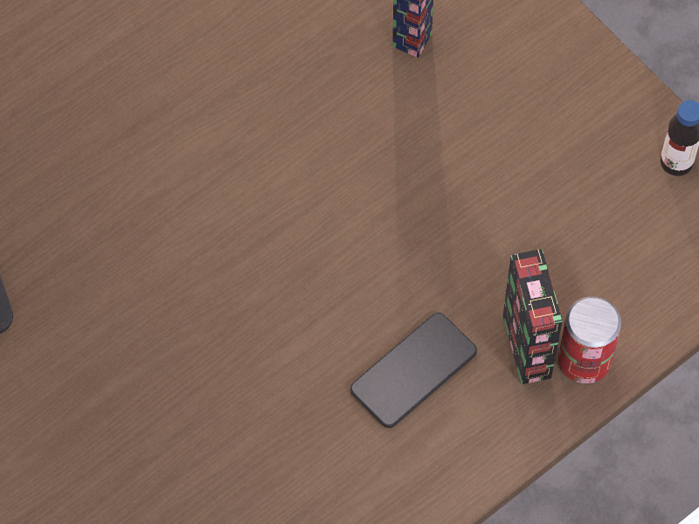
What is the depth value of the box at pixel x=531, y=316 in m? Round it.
2.5 metres
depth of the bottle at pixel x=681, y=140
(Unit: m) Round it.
2.7 metres
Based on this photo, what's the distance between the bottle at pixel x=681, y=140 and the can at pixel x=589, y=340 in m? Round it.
0.3 metres
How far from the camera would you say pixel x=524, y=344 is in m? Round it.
2.6 metres
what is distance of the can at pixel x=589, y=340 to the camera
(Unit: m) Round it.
2.5 metres
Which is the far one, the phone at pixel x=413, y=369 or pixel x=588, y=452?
Pixel x=588, y=452
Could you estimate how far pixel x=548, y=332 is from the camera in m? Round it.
2.5 metres
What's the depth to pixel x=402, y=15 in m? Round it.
2.8 metres
